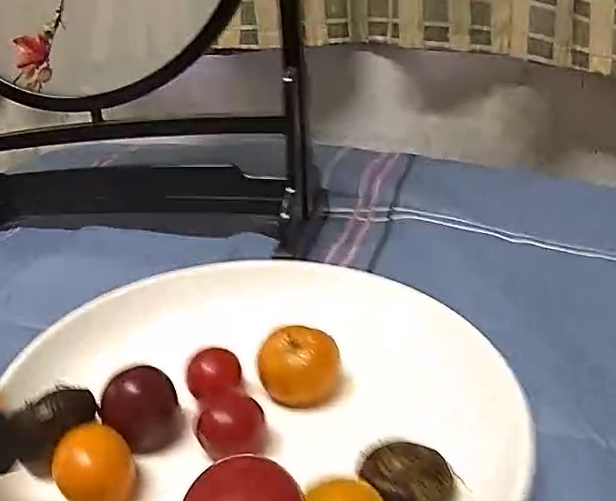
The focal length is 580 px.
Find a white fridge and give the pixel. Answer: This photo doesn't show any white fridge.
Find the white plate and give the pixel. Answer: (475, 364)
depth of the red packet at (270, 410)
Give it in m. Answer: This photo doesn't show any red packet.
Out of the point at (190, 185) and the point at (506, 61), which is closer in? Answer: the point at (190, 185)
